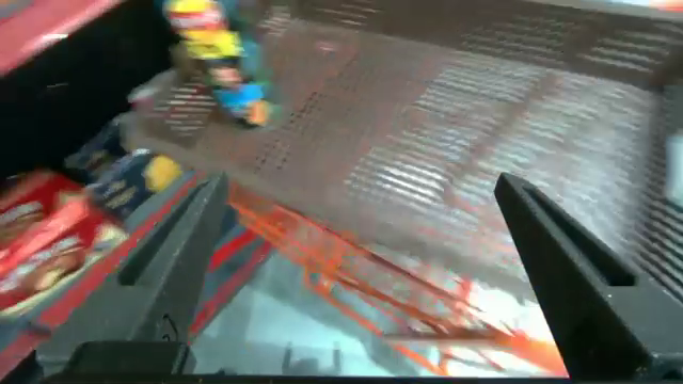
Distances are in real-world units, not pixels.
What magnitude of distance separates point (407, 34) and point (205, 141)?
0.312m

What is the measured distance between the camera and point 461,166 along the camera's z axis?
396 millimetres

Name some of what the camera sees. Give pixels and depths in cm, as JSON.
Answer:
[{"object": "can", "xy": [218, 53], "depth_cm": 36.4}]

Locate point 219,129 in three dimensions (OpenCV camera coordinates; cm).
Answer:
(-15.8, -8.0, 45.3)

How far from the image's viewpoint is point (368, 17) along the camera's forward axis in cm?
49.3

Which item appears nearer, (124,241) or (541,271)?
(541,271)

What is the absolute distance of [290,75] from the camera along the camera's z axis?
0.486m

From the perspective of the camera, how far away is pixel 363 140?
426mm

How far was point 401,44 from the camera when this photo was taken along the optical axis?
0.489 meters

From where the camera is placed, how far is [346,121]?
44.2 cm

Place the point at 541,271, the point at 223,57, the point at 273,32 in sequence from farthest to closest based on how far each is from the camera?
the point at 273,32
the point at 223,57
the point at 541,271

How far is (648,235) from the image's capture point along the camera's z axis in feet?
1.106

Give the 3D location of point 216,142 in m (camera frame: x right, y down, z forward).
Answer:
(-0.159, -0.062, 0.443)

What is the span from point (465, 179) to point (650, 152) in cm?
19.4

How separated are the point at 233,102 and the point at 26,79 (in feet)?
1.636

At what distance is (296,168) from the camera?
416mm

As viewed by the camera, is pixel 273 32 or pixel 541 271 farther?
pixel 273 32

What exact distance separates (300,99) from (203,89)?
12.7 centimetres
